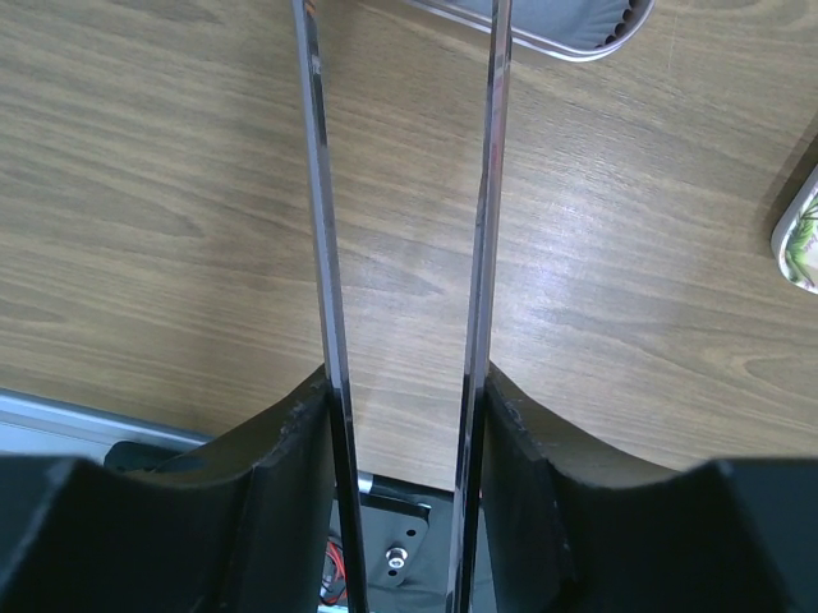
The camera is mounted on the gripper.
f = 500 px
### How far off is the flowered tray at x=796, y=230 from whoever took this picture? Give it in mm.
251

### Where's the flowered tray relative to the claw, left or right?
right

